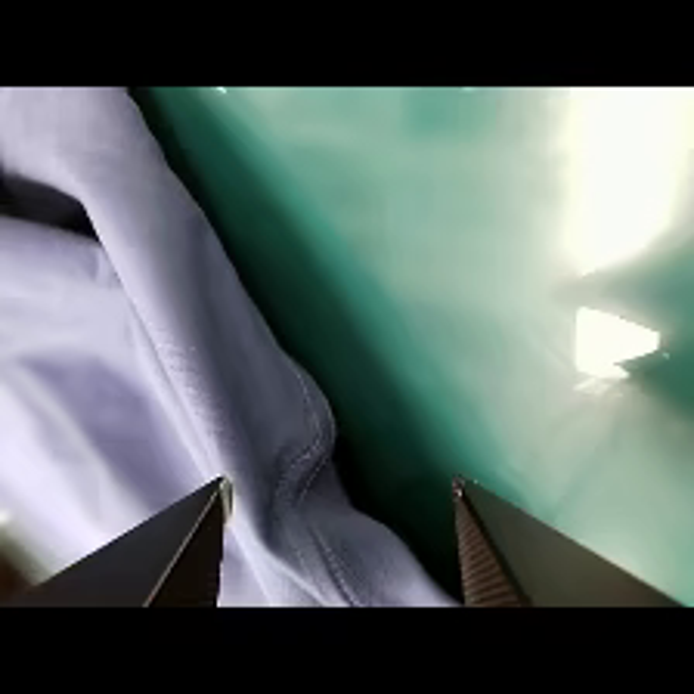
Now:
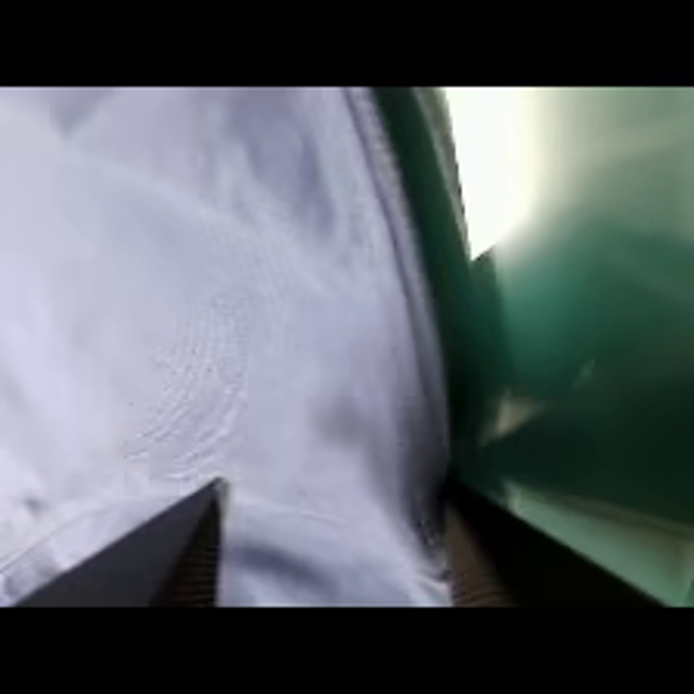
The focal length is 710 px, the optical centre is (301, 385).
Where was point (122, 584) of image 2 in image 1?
on the gripper
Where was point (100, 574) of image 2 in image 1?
on the gripper
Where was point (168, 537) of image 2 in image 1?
on the gripper
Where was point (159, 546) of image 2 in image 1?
on the gripper
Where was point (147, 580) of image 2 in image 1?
on the gripper
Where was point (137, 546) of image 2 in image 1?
on the gripper
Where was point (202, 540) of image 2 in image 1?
on the gripper
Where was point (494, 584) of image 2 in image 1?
on the gripper
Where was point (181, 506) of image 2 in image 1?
on the gripper
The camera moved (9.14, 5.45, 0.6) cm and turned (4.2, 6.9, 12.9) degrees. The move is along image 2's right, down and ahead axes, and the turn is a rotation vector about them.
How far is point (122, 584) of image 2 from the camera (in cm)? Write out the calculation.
In image 1: it moves with the camera, so can't triangulate
Depth by eye ≈ 11.1 cm
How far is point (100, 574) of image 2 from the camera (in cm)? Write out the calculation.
In image 1: it moves with the camera, so can't triangulate
Depth by eye ≈ 11.5 cm
